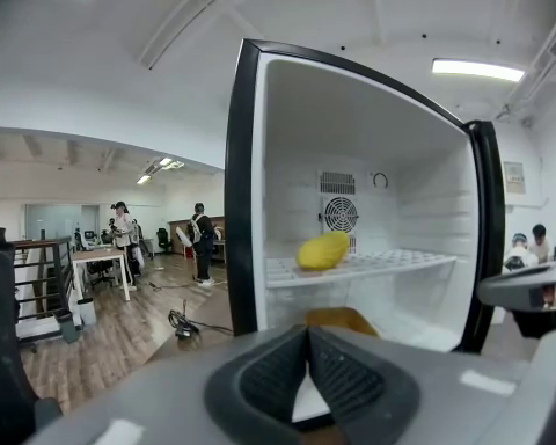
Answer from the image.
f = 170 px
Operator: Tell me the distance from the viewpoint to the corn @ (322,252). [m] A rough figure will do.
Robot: 0.22 m.
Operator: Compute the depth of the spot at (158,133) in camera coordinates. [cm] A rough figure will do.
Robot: 251 cm.
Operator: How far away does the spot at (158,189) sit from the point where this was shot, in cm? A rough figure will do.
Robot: 503 cm.
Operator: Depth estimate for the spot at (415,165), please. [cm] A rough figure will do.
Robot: 34 cm.
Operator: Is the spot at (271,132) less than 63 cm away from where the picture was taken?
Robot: Yes.
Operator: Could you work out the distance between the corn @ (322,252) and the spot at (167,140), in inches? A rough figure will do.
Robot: 133 in.
